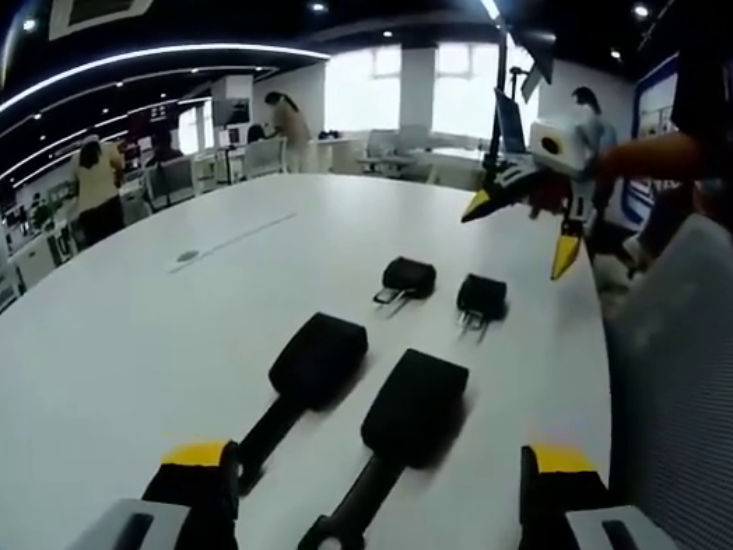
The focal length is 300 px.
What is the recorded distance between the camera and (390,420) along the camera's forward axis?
163 millimetres

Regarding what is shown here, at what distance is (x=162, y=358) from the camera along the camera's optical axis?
23.9 cm

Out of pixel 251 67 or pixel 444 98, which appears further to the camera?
pixel 251 67

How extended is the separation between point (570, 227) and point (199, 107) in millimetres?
6495

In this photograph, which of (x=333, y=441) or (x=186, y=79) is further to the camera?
(x=186, y=79)

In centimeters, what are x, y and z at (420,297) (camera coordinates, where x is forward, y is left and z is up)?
(32.6, -6.0, -2.5)

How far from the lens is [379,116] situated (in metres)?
3.965

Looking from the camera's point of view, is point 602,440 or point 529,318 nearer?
point 602,440

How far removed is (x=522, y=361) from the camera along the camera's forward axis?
23.4 centimetres

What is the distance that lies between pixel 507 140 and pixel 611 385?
802 mm

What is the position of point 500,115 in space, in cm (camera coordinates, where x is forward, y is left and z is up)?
(75.4, -40.4, 50.2)

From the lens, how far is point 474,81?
3.142 meters

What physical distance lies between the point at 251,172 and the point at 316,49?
3449mm

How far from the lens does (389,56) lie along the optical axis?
3558 mm

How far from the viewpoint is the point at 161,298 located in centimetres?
33.6

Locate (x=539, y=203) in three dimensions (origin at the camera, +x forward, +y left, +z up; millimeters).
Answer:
(324, -218, 95)

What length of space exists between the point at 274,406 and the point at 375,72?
15.743ft

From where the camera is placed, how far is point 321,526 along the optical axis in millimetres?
118

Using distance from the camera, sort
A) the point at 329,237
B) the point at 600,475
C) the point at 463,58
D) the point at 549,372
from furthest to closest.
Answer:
the point at 463,58 → the point at 329,237 → the point at 549,372 → the point at 600,475

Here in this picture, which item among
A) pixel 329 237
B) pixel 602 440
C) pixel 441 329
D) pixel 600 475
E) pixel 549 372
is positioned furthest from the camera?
pixel 329 237

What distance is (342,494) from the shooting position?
142 mm

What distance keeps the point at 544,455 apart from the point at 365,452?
12.6 cm

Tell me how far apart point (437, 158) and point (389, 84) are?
9.117ft
